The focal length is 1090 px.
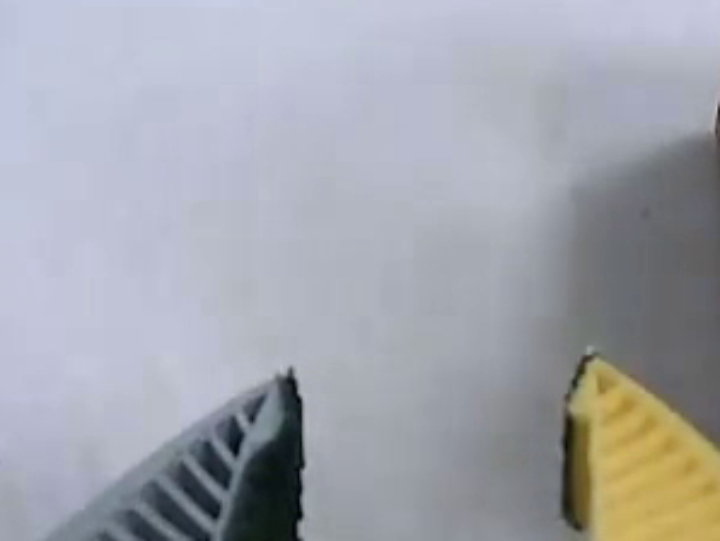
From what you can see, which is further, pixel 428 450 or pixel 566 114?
pixel 566 114

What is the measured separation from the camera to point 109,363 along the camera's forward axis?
0.802 feet

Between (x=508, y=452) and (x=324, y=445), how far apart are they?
0.037 meters

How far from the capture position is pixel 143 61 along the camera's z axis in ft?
0.987

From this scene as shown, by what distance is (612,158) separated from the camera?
26.3 centimetres

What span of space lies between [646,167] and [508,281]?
0.153 feet

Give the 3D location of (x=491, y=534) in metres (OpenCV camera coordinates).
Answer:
(0.025, 0.051, 0.212)

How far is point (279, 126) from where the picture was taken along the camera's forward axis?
28.0 cm

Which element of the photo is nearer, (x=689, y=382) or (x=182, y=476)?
(x=182, y=476)

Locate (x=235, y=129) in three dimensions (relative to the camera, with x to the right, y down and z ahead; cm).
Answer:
(-3.2, -3.7, 28.1)

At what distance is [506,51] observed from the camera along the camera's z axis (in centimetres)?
28.7

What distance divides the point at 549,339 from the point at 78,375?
0.340ft

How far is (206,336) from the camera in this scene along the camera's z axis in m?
0.244

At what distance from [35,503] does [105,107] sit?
112 mm

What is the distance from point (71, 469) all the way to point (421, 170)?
0.106m

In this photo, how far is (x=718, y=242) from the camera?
9.64 inches

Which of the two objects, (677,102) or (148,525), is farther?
(677,102)

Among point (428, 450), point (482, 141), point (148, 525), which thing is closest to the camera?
point (148, 525)

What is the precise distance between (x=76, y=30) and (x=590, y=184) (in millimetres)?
154

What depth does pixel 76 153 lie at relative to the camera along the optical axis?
0.283 m

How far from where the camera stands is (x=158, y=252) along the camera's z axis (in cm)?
26.1

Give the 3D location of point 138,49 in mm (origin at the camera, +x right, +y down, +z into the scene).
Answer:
(-62, -62, 304)

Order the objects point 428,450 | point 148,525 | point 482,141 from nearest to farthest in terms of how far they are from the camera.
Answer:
point 148,525 → point 428,450 → point 482,141
